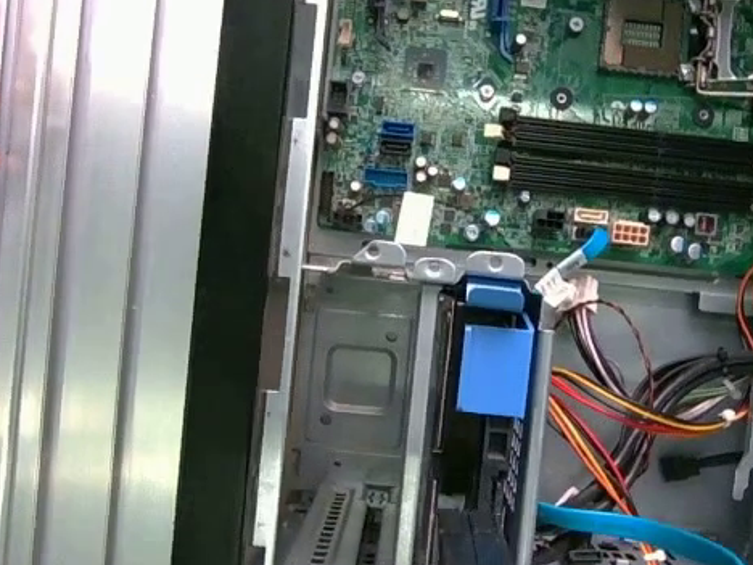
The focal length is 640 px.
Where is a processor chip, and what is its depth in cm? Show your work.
Location: (642, 41)
Endpoints: (604, 30), (681, 39)
Apparent size = √((681 - 604)² + (39 - 30)²) = 78 px
Real size ≈ 4.0 cm
Depth = focal length × real size / apparent size = 640 × 4.0 / 78 = 32.8 cm
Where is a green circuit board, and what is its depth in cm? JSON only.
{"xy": [423, 66], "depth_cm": 32.6}
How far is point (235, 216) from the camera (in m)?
0.17
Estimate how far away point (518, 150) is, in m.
0.32
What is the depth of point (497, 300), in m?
0.18
